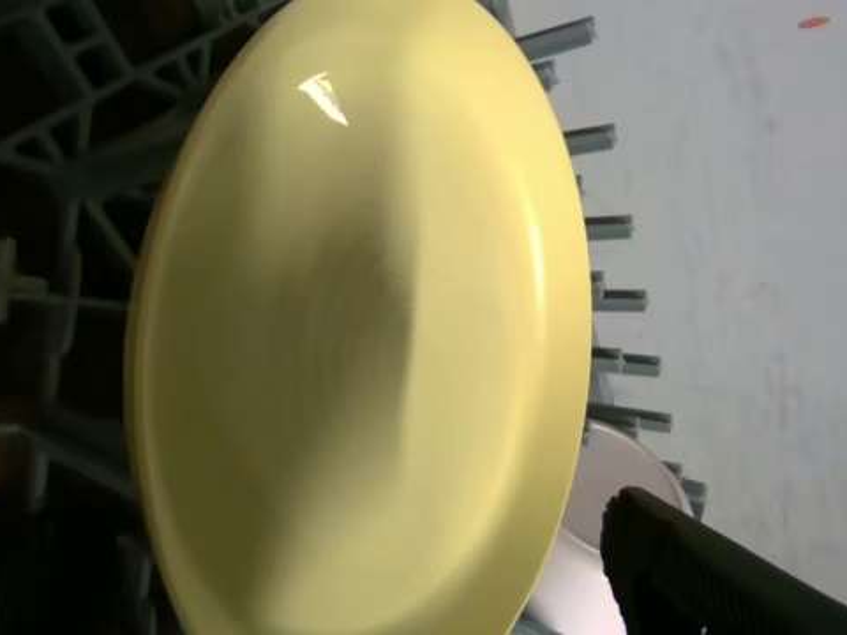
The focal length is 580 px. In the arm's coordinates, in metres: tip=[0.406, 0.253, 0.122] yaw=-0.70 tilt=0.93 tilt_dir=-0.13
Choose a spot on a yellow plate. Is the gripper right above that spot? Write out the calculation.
Yellow plate: pixel (359, 337)
Spot straight below the gripper: (208, 475)
Offset right in the image ≈ 0.047 m
Offset up in the image ≈ 0.028 m
Image right, in the arm's axes = (cos(yaw), sin(yaw)) = (cos(-0.70), sin(-0.70)) = (0.765, -0.644)
Image up, in the arm's axes = (-sin(yaw), cos(yaw)) = (0.644, 0.765)
Move = offset right · image right + offset up · image up = 0.047 · (0.765, -0.644) + 0.028 · (0.644, 0.765) = (0.054, -0.009) m
New position = tip + move = (0.406, 0.253) + (0.054, -0.009) = (0.460, 0.244) m
Distance to move = √(0.054² + (-0.009)²) = 0.055 m
Lined up (within 0.02 m)? 0.055 ≥ 0.02, so no
